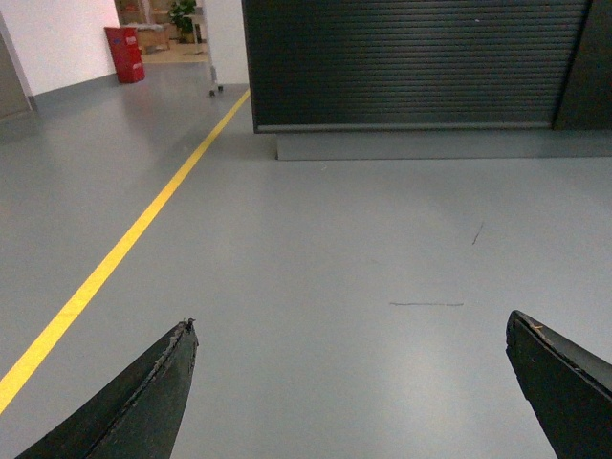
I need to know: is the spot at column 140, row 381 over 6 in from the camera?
No.
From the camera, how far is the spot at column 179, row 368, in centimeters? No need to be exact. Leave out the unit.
9
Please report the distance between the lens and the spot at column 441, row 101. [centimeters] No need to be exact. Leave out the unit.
154
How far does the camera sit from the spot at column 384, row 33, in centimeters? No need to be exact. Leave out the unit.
142
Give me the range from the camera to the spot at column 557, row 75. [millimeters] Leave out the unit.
1492
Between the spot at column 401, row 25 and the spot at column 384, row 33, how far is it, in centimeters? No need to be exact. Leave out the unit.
6
